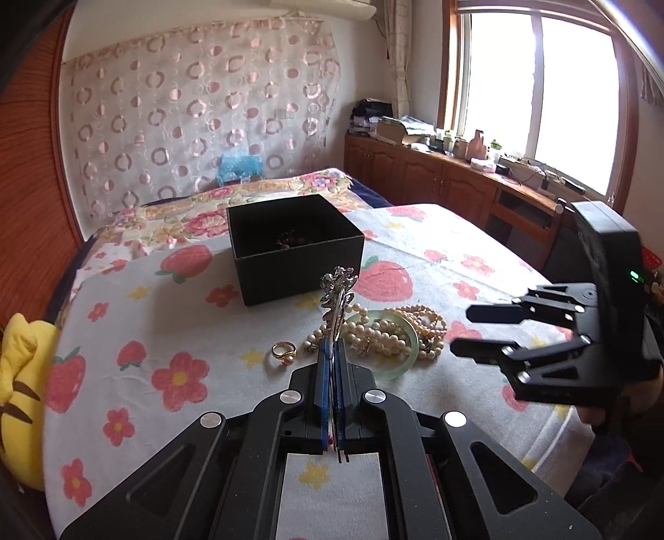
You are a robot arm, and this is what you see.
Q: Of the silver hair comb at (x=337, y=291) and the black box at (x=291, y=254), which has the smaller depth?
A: The silver hair comb.
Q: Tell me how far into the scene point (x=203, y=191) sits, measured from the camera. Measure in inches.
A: 72.0 in.
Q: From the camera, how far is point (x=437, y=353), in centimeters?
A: 20.7 cm.
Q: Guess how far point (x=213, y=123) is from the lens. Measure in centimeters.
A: 154.8 cm.
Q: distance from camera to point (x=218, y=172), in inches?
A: 71.4 in.
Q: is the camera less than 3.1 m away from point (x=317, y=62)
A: Yes.
